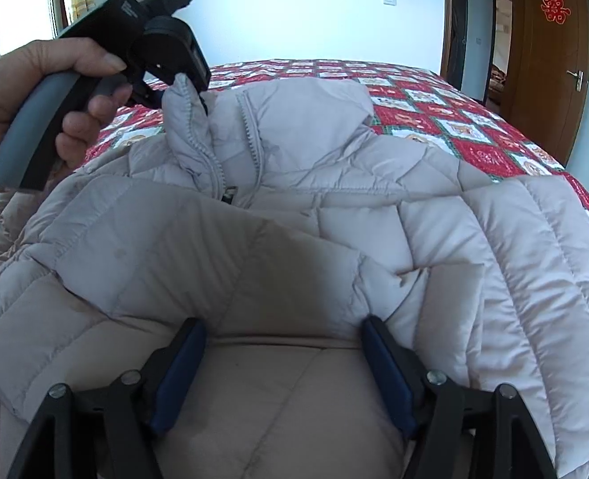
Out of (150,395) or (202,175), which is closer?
(150,395)

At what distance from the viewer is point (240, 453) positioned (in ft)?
0.20

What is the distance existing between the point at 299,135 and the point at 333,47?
1939 millimetres

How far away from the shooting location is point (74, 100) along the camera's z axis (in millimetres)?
101

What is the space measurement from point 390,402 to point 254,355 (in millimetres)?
54

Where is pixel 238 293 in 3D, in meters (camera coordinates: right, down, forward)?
(-0.023, 0.022, 0.110)

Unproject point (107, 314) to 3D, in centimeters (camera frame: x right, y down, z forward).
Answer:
(-8.6, 3.4, 10.1)

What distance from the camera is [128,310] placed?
103 millimetres

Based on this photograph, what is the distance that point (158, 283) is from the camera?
109 millimetres

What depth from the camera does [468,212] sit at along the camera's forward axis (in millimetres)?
129

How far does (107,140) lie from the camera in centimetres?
38.7

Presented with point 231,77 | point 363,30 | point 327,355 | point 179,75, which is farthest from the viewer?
point 363,30

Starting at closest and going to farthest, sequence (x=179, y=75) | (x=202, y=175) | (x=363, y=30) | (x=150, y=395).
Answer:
(x=150, y=395)
(x=179, y=75)
(x=202, y=175)
(x=363, y=30)

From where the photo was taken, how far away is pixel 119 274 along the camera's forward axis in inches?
4.24

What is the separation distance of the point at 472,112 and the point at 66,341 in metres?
0.66

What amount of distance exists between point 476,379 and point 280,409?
0.250 ft

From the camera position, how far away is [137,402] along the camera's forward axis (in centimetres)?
5.6

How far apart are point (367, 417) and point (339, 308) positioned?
0.146 feet

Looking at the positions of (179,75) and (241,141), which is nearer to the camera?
(179,75)

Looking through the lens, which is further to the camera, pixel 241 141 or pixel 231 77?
pixel 231 77

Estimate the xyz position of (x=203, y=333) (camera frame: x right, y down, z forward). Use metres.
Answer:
(-0.036, 0.036, 0.098)

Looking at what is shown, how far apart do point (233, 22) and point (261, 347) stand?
219.0 centimetres

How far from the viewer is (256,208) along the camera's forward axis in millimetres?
170
